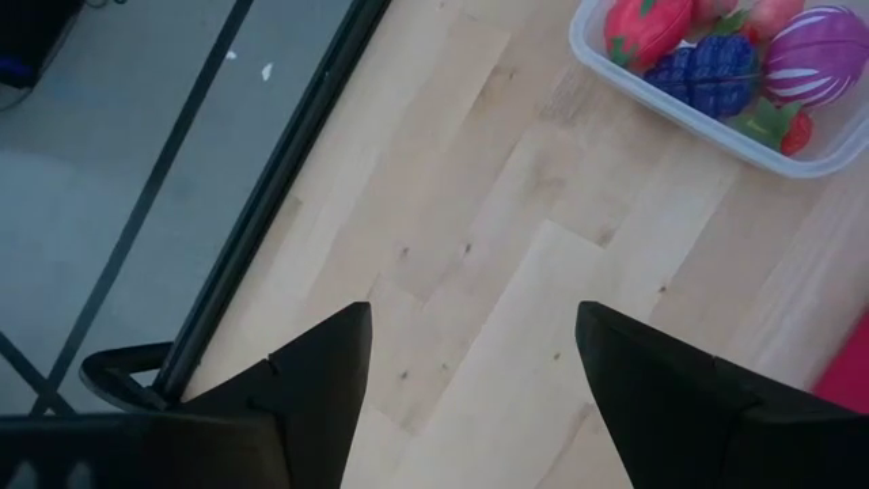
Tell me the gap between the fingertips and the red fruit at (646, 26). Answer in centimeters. 25.2
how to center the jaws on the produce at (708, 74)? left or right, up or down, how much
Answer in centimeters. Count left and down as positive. [-14.8, -6.5]
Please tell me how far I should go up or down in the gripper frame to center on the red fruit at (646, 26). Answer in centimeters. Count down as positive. -9.3
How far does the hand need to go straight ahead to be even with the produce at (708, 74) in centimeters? 18.0
